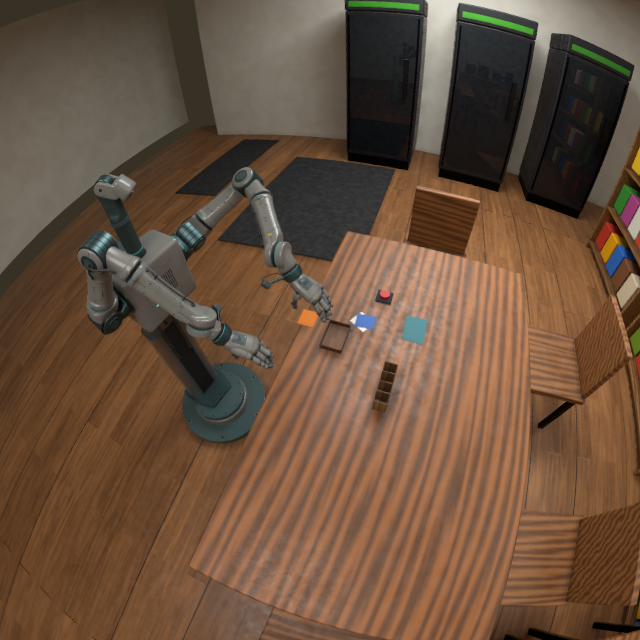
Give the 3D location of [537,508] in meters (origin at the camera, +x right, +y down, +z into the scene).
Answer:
(1.273, 1.104, 1.362)

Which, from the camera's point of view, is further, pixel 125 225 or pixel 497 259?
pixel 497 259

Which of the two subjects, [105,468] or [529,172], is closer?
[105,468]

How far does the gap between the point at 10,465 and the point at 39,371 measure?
0.880m

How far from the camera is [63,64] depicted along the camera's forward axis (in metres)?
2.683

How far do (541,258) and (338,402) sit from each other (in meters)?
2.791

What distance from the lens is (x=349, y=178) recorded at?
11.601 ft

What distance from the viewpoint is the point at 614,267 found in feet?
7.310

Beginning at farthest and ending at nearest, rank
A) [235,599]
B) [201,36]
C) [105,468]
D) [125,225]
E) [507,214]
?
[201,36], [507,214], [105,468], [235,599], [125,225]

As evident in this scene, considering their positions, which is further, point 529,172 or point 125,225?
point 529,172

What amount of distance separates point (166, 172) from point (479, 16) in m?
4.561

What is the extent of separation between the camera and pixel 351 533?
834 millimetres

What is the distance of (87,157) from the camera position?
3.967 m

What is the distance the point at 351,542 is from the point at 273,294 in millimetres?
1912

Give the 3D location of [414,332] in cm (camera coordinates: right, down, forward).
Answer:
(38.7, 5.1, 128.4)

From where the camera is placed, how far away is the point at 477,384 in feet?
3.687

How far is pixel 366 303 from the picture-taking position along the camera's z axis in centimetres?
139.3

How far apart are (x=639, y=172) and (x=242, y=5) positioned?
5367 mm

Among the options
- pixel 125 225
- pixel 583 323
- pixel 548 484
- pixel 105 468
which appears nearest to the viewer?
pixel 125 225

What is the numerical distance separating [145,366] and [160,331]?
1008mm

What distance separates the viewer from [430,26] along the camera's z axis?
2.685m

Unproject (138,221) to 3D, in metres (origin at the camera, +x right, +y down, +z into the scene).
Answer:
(-2.162, -1.174, 3.310)

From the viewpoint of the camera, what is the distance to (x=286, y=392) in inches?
45.17
